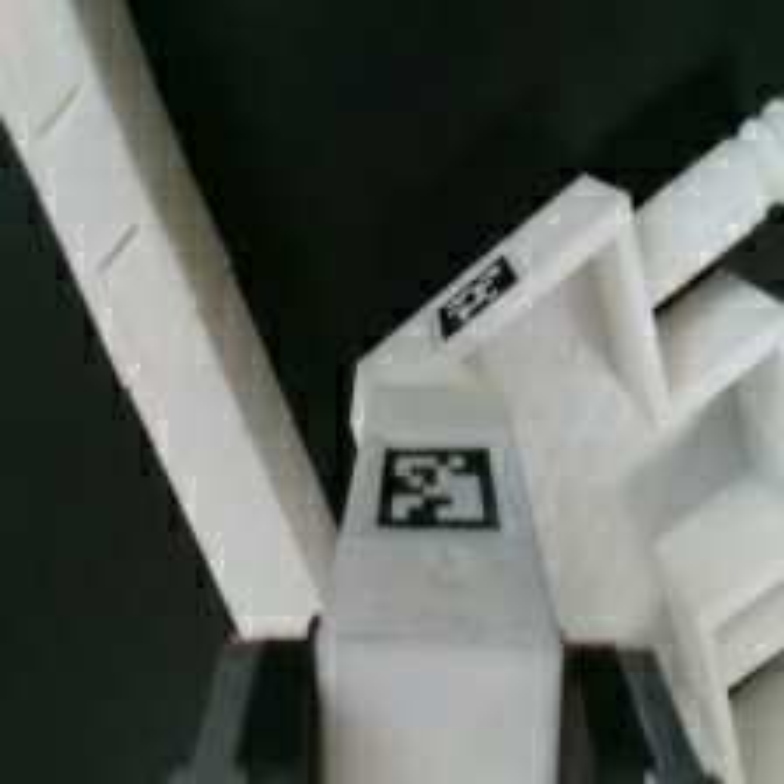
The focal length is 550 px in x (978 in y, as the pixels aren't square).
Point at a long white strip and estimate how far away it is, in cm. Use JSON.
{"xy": [78, 103], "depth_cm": 12.1}
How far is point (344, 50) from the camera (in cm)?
14.9
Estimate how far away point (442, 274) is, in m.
0.159
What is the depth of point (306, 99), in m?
0.151
